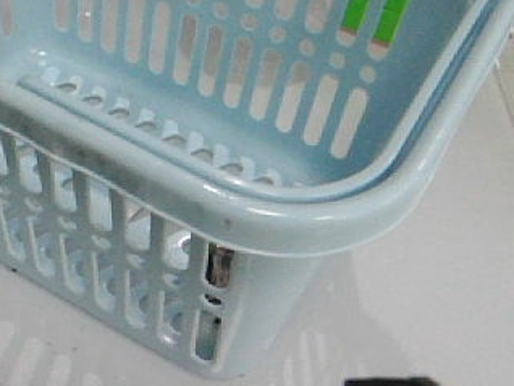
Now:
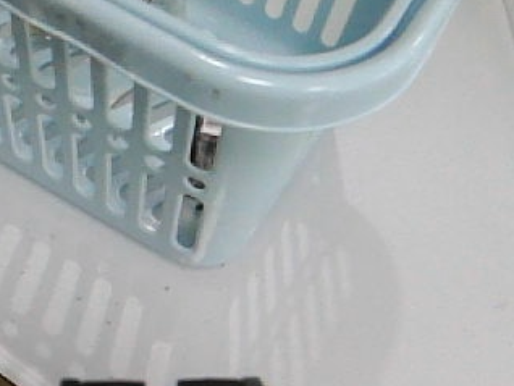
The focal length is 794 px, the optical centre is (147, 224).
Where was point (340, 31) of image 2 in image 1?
[348, 144]
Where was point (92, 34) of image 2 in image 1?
[111, 169]
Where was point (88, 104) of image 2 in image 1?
[107, 225]
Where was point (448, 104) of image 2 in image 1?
[458, 210]
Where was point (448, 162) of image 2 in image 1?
[462, 267]
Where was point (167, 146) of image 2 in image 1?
[184, 262]
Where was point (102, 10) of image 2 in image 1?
[120, 149]
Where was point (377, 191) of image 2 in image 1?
[393, 298]
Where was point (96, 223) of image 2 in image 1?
[116, 335]
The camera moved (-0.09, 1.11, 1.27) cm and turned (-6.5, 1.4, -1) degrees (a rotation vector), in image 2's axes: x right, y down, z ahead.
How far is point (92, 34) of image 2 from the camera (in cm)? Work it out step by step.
Same point in image 1: (111, 169)
Lens distortion: small
Corrected for the turn = (111, 169) rotated by (6.5, -1.4, 1) degrees = (93, 76)
Parallax in y = 76 − 34 = 42 px
Pixels from centre = 76 − 224 = -148 px
Depth = (focal length × move down − pixels from centre × move ahead) / parallax = (794 × 1.11 − (-148) × 1.27) / 42 = (881.34 − (-187.96)) / 42 = 1069.3 / 42 = 25.5 cm
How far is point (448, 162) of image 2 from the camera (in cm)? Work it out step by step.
Same point in image 1: (462, 267)
Lens distortion: small
Corrected for the turn = (462, 267) rotated by (6.5, -1.4, 1) degrees = (440, 182)
Parallax in y = 182 − 162 = 20 px
Pixels from centre = 182 − 224 = -42 px
Depth = (focal length × move down − pixels from centre × move ahead) / parallax = (794 × 1.11 − (-42) × 1.27) / 20 = (881.34 − (-53.34)) / 20 = 934.68 / 20 = 46.7 cm
